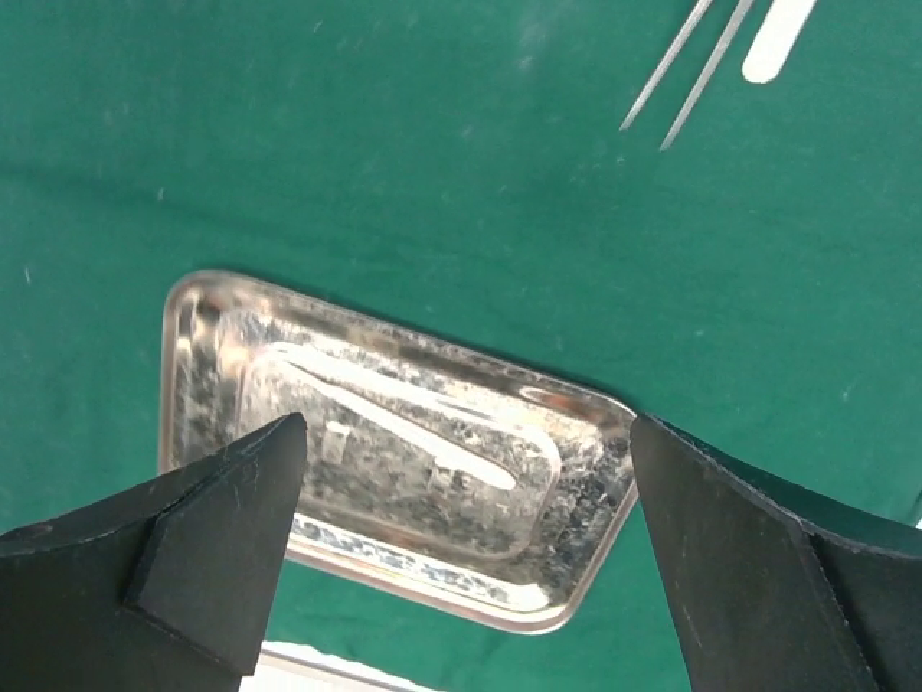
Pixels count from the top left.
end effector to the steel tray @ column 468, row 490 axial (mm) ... 55
